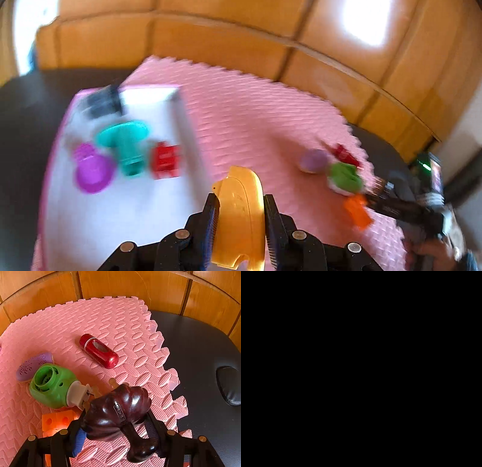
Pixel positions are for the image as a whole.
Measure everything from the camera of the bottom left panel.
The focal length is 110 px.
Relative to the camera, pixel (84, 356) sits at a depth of 17.4 cm.
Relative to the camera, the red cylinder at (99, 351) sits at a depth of 14.8 cm.
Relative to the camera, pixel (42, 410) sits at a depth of 11.9 cm.
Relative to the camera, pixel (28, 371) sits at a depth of 12.5 cm.
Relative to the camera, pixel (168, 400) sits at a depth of 13.1 cm.
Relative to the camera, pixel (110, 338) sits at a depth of 19.7 cm.
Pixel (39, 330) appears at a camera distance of 22.9 cm.
